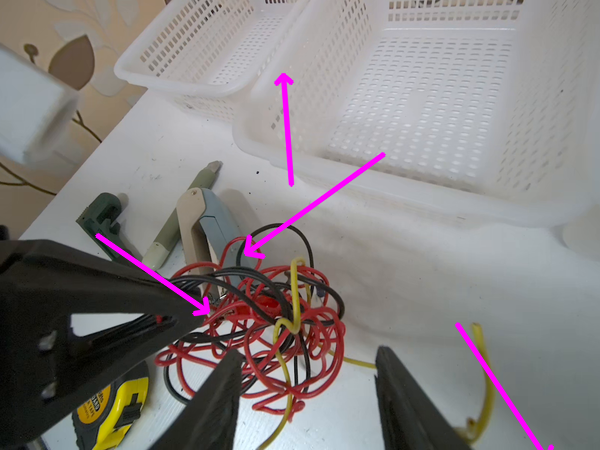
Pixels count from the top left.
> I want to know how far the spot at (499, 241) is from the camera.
8.8 inches
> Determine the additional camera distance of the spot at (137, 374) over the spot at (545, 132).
3.0 inches
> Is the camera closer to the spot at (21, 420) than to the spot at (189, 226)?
yes
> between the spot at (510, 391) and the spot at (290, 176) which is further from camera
the spot at (290, 176)
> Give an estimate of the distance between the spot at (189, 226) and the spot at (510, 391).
12.7 inches
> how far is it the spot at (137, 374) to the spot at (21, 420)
7.0 inches
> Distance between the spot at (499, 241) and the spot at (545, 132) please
3.5 inches
